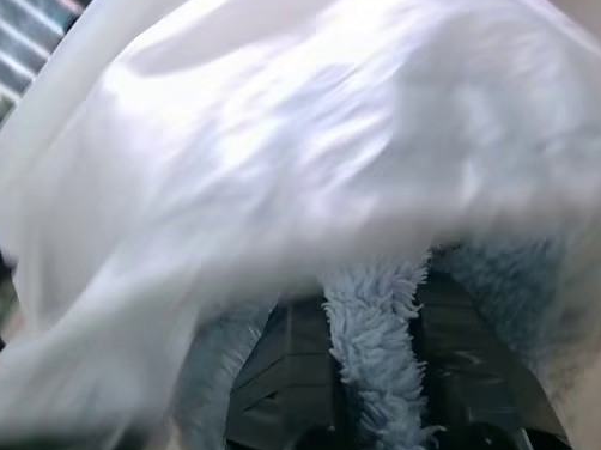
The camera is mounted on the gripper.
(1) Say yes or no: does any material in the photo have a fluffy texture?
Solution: Yes, some of it does.
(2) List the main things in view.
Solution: Smooth white sheet-like material, fluffy blue-grey fabric, black gripper fingers
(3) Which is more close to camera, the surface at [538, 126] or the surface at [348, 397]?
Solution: surface at [348, 397]
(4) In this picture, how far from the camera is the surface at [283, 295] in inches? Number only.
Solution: 3.0
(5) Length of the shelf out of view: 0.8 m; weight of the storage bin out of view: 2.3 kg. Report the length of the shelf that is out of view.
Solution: The shelf that is out of view is 0.8 m long.
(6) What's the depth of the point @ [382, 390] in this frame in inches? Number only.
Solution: 2.4
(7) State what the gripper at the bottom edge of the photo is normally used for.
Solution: It is normally used for grasping and holding objects.
